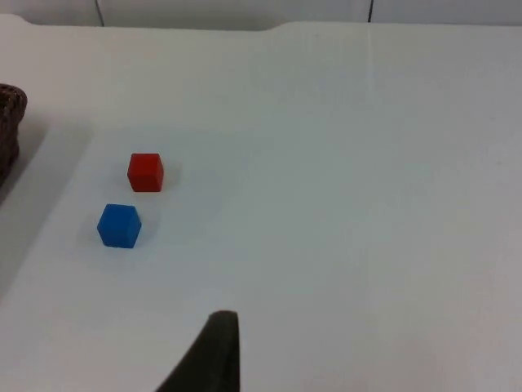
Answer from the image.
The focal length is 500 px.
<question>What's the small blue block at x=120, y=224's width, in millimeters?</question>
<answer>Approximately 39 millimeters.</answer>
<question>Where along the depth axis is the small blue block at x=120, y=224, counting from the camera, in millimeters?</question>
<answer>Approximately 462 millimeters.</answer>
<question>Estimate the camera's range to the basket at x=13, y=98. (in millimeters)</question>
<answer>Approximately 514 millimeters.</answer>
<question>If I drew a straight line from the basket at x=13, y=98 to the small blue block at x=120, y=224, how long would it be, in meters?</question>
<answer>Approximately 0.18 meters.</answer>
